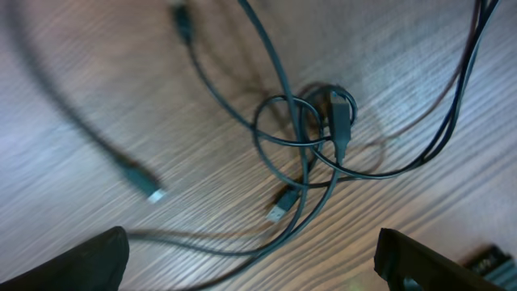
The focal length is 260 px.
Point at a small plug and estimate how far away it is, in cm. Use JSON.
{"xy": [287, 199], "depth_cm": 20.8}
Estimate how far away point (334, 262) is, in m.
0.241
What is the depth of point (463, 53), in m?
0.193
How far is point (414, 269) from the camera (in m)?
0.075
